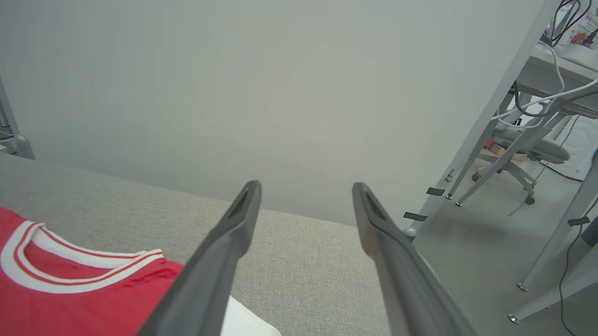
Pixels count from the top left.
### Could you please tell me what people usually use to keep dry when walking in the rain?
An umbrella or a raincoat

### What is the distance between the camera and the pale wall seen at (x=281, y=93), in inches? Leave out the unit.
20.1

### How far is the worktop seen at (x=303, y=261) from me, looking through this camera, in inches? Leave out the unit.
13.1

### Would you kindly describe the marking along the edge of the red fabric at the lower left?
It has a white band with a thin red stripe running along it.

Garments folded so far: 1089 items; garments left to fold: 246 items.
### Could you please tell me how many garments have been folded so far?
1089 items

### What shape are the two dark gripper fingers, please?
They are long and tapered, getting narrower towards their tips.

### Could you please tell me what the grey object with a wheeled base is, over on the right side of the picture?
It is an office chair.

